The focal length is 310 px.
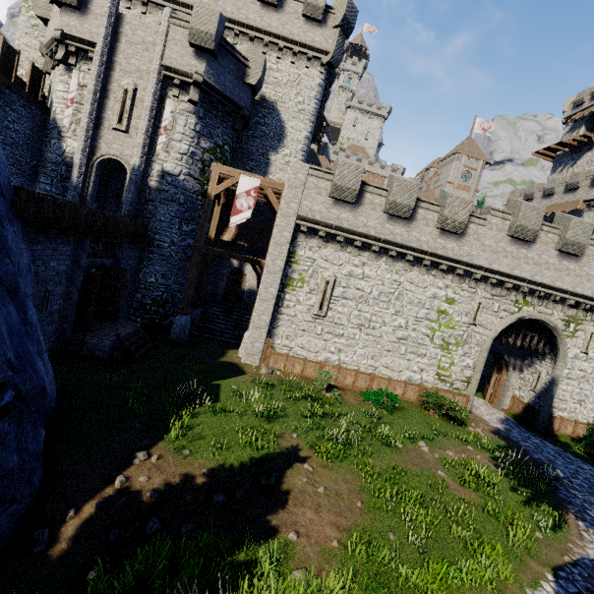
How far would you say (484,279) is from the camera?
701 inches

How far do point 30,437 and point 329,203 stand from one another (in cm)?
1431

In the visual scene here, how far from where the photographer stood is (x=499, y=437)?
641 inches

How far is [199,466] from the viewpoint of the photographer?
8.35 m

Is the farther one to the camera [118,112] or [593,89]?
[593,89]

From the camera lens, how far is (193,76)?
16.7 metres

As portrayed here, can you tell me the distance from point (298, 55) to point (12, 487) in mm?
25782

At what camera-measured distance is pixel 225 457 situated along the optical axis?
893 cm

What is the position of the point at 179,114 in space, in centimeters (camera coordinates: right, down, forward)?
(-655, -1019, 1748)

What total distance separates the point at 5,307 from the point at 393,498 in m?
11.1

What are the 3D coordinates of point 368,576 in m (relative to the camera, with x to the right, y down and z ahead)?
(1.47, 5.75, 6.54)

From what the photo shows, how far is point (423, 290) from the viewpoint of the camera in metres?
17.7

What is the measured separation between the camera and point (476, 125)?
59.4 meters

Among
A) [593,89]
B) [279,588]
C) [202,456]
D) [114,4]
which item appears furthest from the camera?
[593,89]

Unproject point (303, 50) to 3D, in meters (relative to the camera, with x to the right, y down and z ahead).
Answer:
(0.44, -16.62, 21.00)

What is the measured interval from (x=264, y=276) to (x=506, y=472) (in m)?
13.5

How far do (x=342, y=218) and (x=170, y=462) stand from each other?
13.0 metres

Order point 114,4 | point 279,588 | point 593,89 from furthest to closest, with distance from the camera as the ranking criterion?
point 593,89
point 114,4
point 279,588

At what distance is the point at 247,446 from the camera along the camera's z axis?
9.67m

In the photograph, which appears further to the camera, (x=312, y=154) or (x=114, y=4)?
(x=312, y=154)

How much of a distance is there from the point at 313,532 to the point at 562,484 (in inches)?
475

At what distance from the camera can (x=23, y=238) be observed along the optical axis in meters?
9.08
